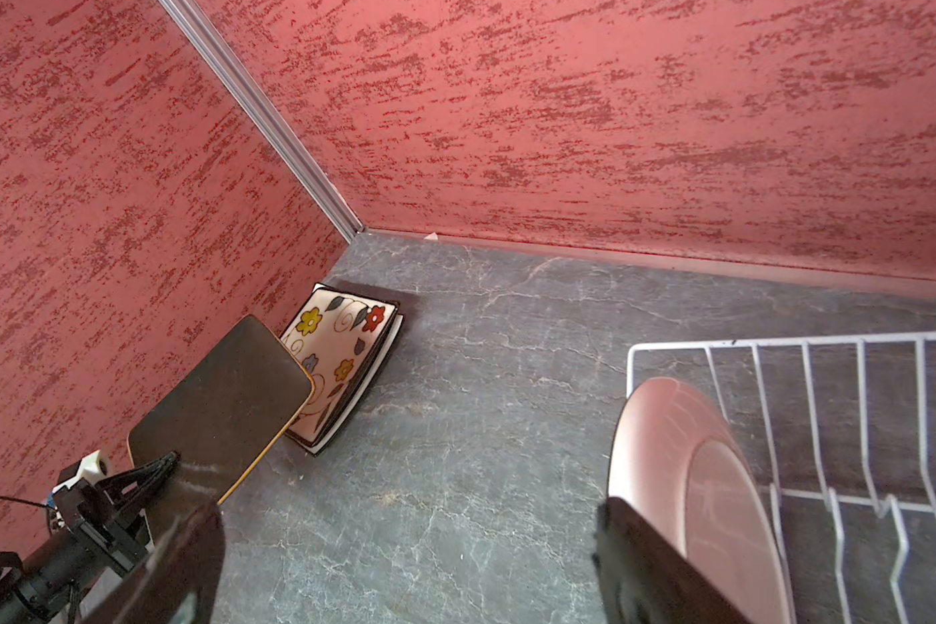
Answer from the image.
Sideways move to line up with the round white plate at (692, 492), please. In centimetres, please.
14.4 cm right.

How far past the fingertips, in the pointing direction, is the round white plate at (692, 492) (centimetres)?
8.9 cm.

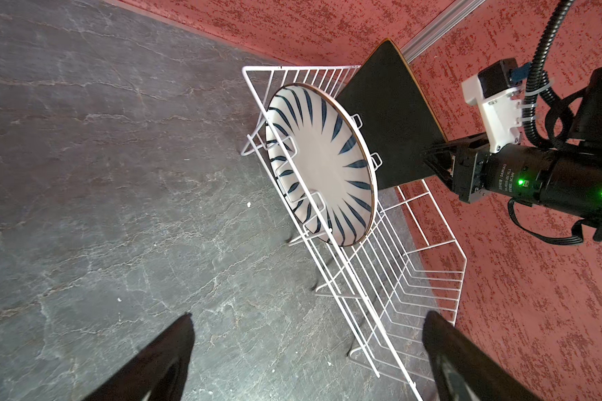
Sideways move to line up with the streaked round white plate at (320, 160), please. In centimetres, please.
1.8 cm right.

How far past the fingertips, in the pointing direction, is the streaked round white plate at (320, 160) (centimetres)?
20.9 cm.

